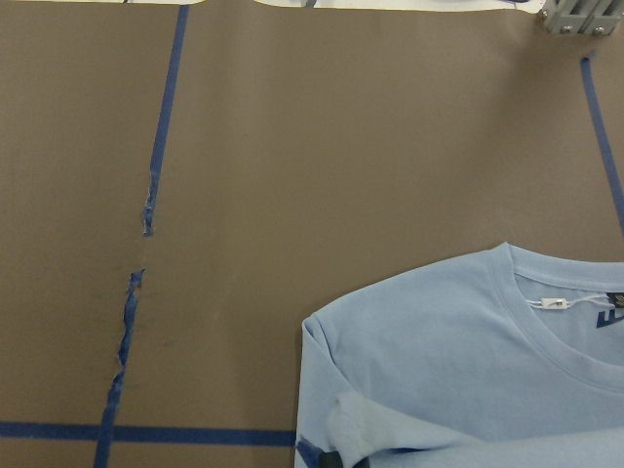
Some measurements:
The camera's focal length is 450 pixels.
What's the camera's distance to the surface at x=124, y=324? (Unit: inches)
13.4
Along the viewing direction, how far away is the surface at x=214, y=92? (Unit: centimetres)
42.4
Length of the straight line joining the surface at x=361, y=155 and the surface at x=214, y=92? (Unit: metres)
0.151
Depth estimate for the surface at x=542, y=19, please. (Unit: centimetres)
46.1
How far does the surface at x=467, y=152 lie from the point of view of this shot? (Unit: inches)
15.8
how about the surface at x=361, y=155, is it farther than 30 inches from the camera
no
